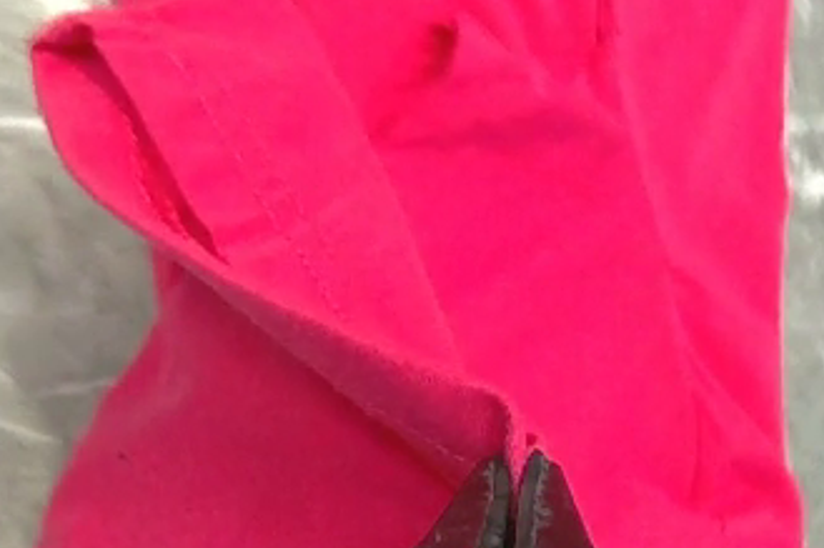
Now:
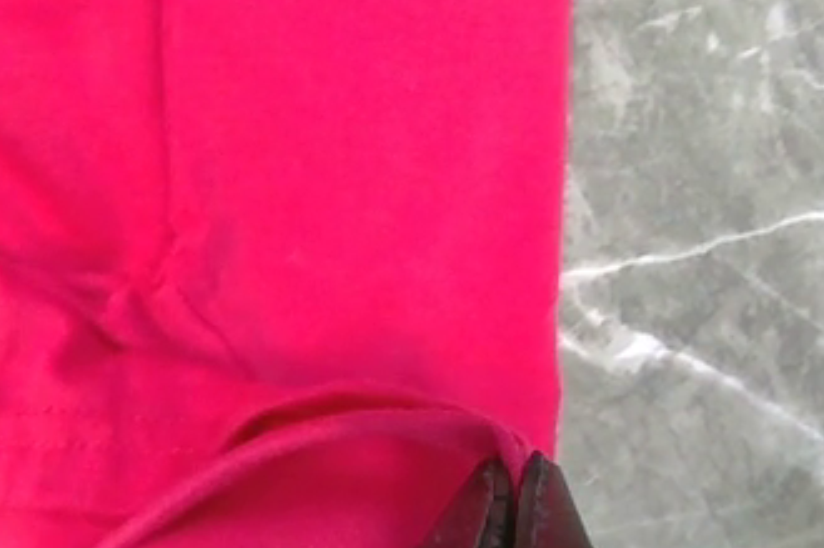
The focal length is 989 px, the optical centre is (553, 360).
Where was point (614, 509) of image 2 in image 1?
[807, 308]
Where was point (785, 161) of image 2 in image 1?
out of view
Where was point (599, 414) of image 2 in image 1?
[799, 229]
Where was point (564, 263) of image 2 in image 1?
[781, 116]
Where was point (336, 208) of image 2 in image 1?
[678, 44]
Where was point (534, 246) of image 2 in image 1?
[773, 92]
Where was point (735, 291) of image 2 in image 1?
out of view
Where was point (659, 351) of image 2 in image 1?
out of view
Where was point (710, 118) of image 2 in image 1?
out of view
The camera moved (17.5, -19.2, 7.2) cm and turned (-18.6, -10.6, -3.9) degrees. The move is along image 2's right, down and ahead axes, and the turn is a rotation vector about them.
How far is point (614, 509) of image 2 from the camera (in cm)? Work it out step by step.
In image 1: (807, 308)
Lens distortion: small
With the camera's turn undone = (807, 308) rotated by (18.6, 10.6, 3.9) degrees = (1059, -21)
Parallax in y = -21 - 509 = -530 px
Pixels from centre = -21 - 360 = -381 px
Depth = (focal length * move down - pixels from centre * move ahead) / parallax = (989 * (-19.2) - (-381) * 7.2) / (-530) = (-18988.8 - (-2743.2)) / (-530) = -16245.6 / (-530) = 30.7 cm
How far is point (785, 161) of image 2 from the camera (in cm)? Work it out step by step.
In image 1: out of view, so can't triangulate
Depth by eye ≈ 27.7 cm
